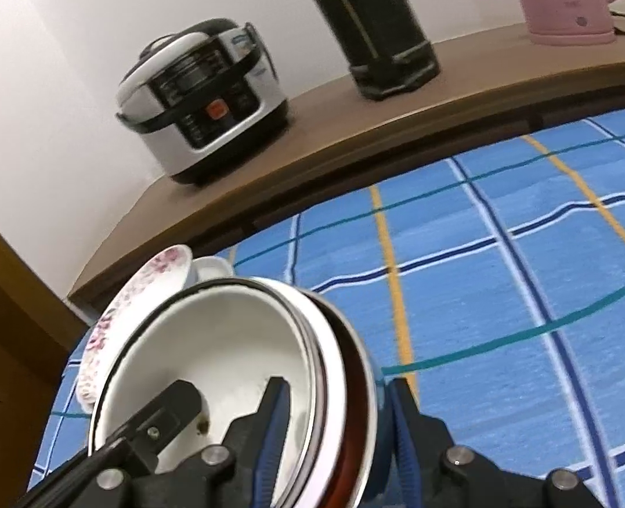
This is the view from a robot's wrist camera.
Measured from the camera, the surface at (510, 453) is five inches away.
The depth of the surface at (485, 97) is twelve inches.
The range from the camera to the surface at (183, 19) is twenty-three inches.
